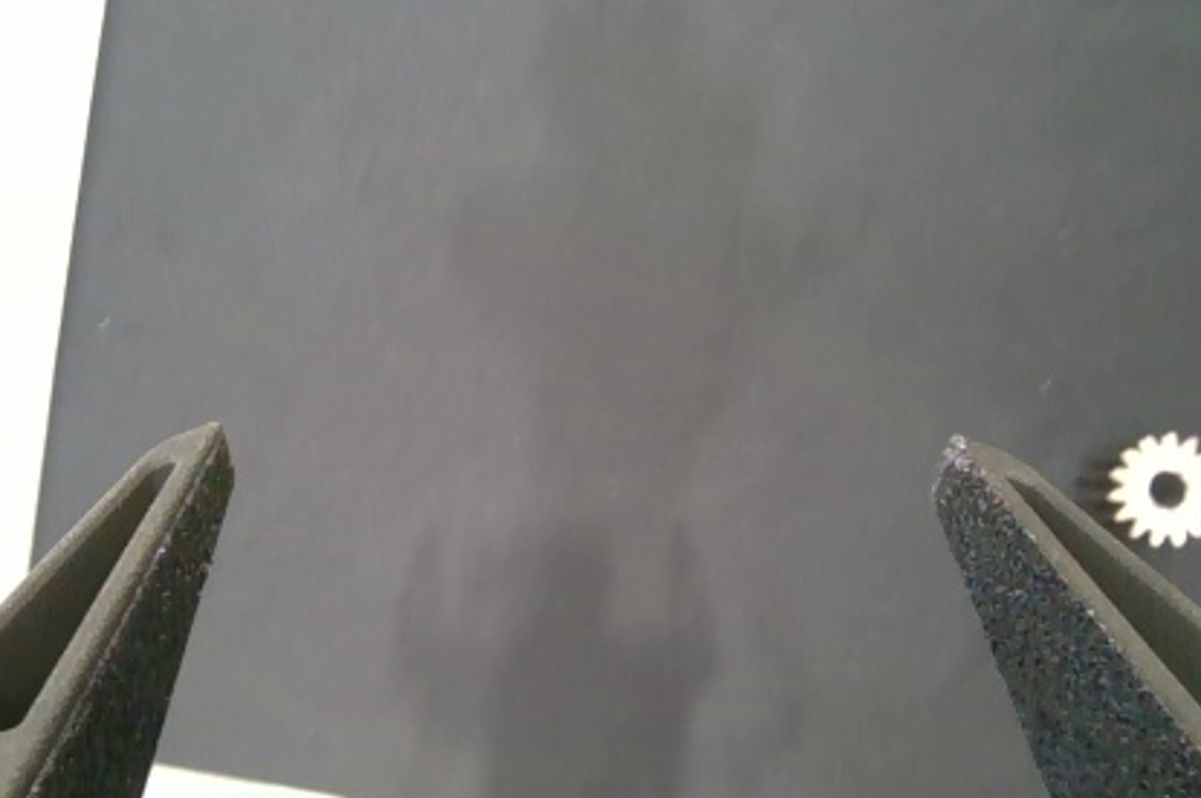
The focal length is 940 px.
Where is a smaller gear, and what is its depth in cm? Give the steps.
Pixel: (1164, 475)
Endpoints: (1167, 435), (1167, 542)
Size in pixels = 542 - 435 = 107 px
Physical size ≈ 4.0 cm
Distance = focal length × physical size / size in pixels = 940 × 4.0 / 107 = 35.1 cm
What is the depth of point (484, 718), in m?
0.39
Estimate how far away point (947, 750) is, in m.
0.38
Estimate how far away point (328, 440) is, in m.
0.40
